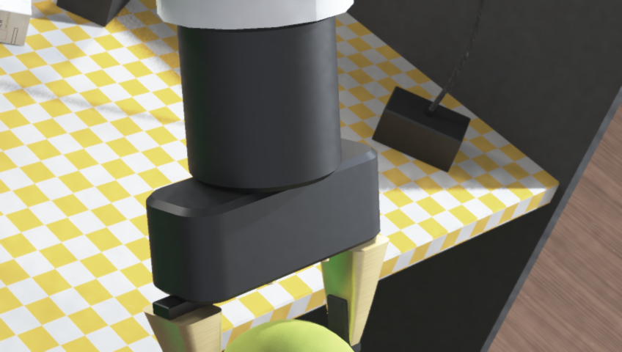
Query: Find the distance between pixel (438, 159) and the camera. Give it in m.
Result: 1.45 m
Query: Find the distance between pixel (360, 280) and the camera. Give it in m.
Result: 0.67 m
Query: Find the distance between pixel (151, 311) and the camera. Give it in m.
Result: 0.61 m
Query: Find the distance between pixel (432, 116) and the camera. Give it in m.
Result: 1.45 m
